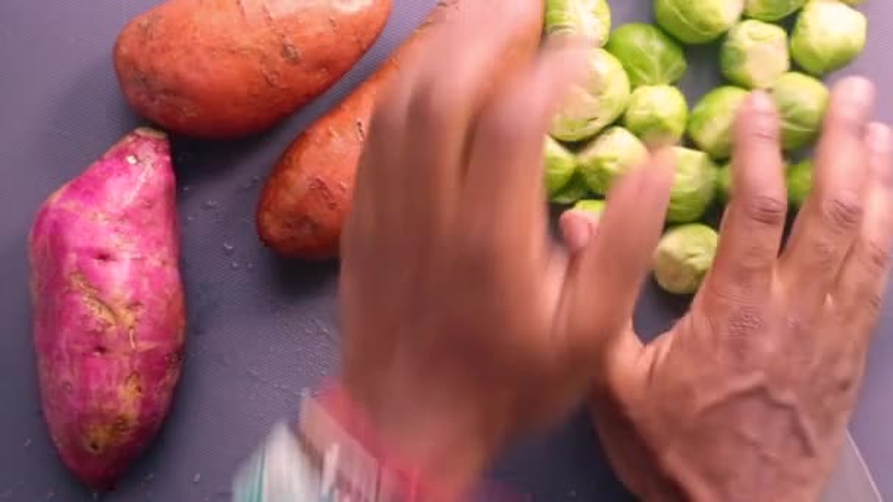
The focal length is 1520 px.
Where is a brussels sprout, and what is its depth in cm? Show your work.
Location: (594, 100)
Edges: (564, 140), (619, 62)
Size in the image = √((619 − 564)² + (140 − 62)²) = 95 px
Physical size ≈ 3.8 cm
Distance = focal length × physical size ÷ size in the image = 1520 × 3.8 ÷ 95 = 60.8 cm
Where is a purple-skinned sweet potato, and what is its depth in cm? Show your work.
Location: (109, 306)
Edges: (94, 488), (127, 135)
Size in the image = √((127 − 94)² + (488 − 135)²) = 355 px
Physical size ≈ 14.2 cm
Distance = focal length × physical size ÷ size in the image = 1520 × 14.2 ÷ 355 = 60.8 cm
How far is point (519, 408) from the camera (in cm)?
48.0
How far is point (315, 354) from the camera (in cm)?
64.1
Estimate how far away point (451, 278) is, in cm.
45.9
